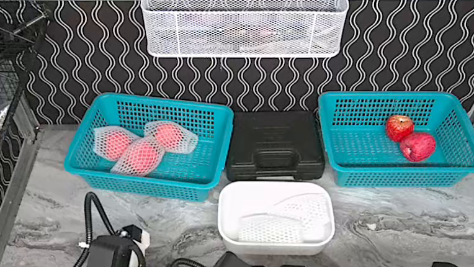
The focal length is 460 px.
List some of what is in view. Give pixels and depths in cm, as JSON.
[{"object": "white plastic tub", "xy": [259, 217], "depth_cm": 98.3}, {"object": "netted apple", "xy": [110, 140], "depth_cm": 109.9}, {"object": "black plastic tool case", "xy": [265, 146], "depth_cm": 111.4}]
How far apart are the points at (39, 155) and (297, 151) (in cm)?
64.5
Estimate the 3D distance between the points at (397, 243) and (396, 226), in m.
0.042
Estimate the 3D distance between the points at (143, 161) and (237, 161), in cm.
21.7
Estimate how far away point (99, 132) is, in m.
1.114
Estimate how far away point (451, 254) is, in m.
1.000
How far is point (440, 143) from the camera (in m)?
1.170
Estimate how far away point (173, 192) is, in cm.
104.5
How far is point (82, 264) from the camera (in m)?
0.690
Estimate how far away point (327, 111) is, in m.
1.160
